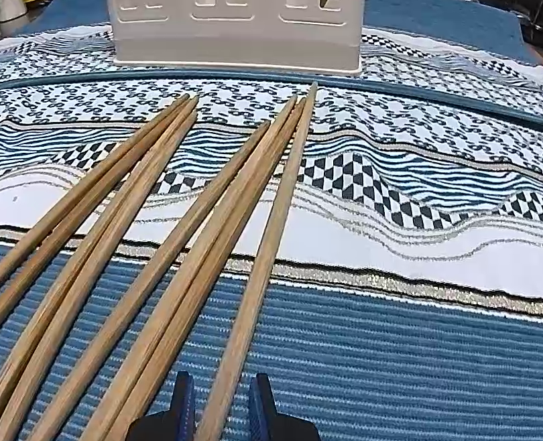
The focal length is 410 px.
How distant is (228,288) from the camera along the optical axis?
0.15 metres

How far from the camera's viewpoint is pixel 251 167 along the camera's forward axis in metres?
0.20

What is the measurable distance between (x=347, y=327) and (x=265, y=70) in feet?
0.68

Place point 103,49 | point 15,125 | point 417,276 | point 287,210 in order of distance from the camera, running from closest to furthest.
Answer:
point 417,276 < point 287,210 < point 15,125 < point 103,49

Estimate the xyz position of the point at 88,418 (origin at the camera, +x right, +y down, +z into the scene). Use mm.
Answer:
(-58, 63, 113)

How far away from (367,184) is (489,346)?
96 mm

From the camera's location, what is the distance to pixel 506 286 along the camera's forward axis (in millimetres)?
159

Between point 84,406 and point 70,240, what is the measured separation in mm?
81

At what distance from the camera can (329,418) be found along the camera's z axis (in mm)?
119

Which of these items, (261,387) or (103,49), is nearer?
(261,387)

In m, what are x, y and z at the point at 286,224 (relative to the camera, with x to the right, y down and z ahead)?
(0.007, 0.002, 0.179)

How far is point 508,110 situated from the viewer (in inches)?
10.56

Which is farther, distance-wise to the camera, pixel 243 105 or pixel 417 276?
pixel 243 105

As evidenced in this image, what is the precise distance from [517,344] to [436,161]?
11.4 cm

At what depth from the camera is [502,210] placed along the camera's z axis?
7.69 inches

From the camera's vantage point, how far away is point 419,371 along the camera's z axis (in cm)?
13.1

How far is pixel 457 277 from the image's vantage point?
0.16m
